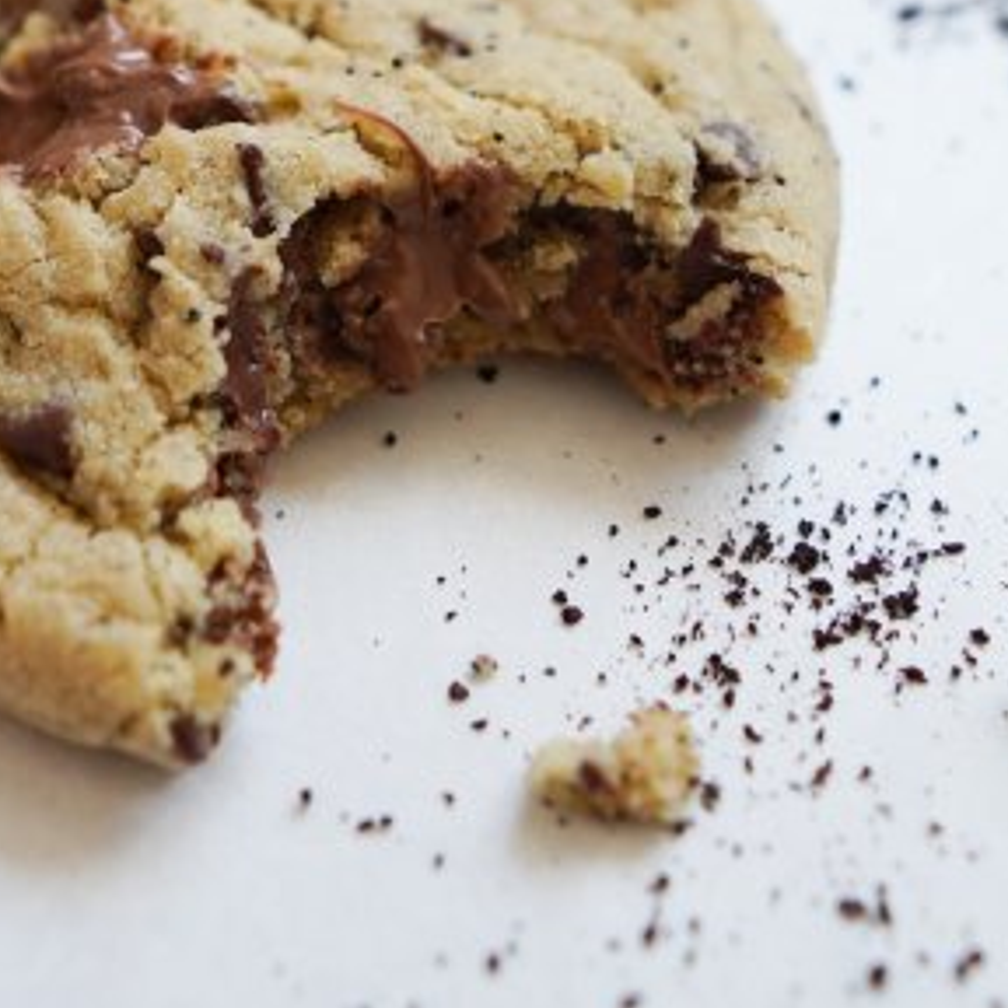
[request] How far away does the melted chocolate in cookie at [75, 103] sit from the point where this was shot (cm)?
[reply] About 26.6 cm
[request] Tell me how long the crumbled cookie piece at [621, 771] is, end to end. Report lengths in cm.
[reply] About 1.3 cm
